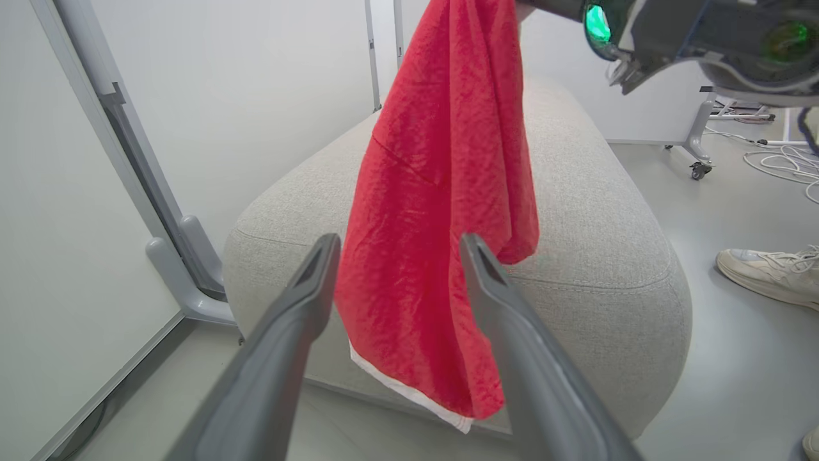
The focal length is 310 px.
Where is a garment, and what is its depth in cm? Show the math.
Pixel: (445, 187)
Opposite edges: (356, 187), (537, 226)
Apparent size = sqrt((537 - 356)^2 + (226 - 187)^2) = 185 px
Real size: about 11.9 cm
Depth = focal length * real size / apparent size = 310 * 11.9 / 185 = 19.9 cm
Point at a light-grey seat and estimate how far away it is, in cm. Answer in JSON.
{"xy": [601, 279], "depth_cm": 27.8}
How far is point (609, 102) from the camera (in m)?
1.25
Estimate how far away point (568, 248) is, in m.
0.30
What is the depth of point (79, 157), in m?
0.44
